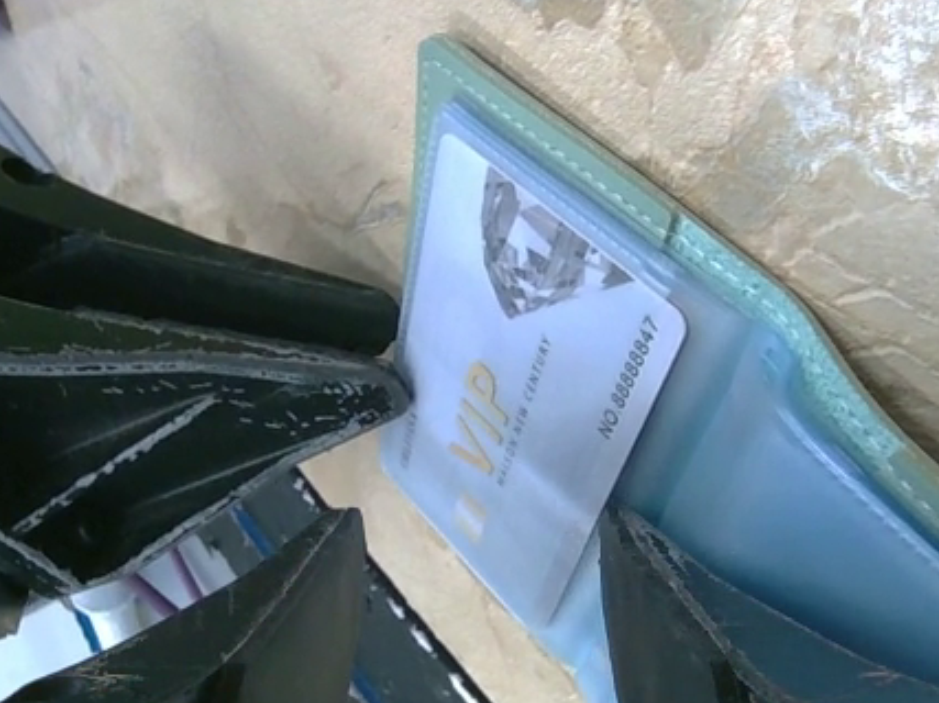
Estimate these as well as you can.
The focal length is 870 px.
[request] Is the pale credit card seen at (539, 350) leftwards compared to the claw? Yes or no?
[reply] No
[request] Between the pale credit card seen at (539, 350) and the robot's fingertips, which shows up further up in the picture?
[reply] The pale credit card seen at (539, 350)
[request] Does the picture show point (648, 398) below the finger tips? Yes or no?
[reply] No
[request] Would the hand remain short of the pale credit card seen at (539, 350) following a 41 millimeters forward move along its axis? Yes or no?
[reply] No
